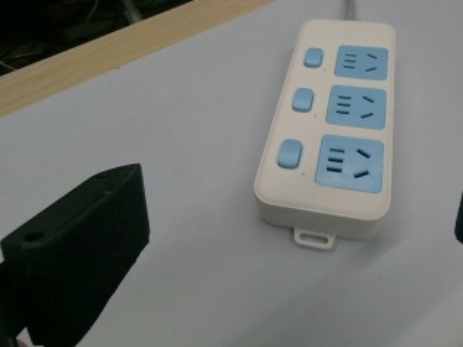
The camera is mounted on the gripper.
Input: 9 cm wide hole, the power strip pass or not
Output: yes
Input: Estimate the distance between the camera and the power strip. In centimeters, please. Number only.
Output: 16.6
